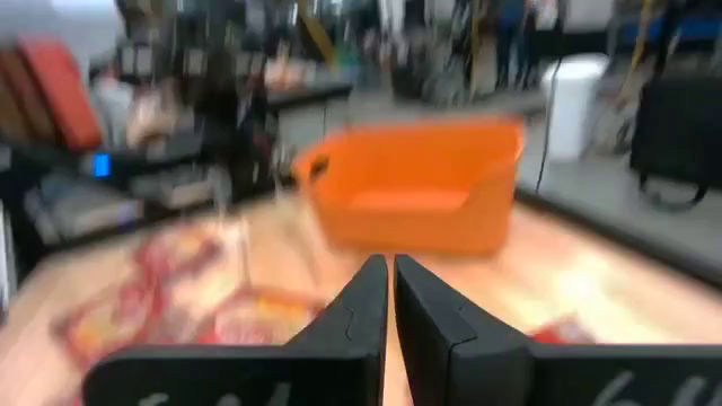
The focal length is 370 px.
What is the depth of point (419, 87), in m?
4.464
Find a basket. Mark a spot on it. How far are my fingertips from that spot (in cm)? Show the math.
Where the fingertips would meet: at (395, 267), depth: about 10.9 cm
Basket: at (407, 184), depth: about 58.2 cm
Ahead = object depth - fingertip depth = 58.2 - 10.9 = 47.3 cm
Right of the fingertips: about 6.6 cm
Down from the fingertips: about -5.2 cm
Distance = sqrt(ahead^2 + right^2 + down^2) = sqrt(47.3^2 + 6.6^2 + (-5.2)^2) = 48.0 cm
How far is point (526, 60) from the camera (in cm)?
415.1
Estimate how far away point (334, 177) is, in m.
0.561
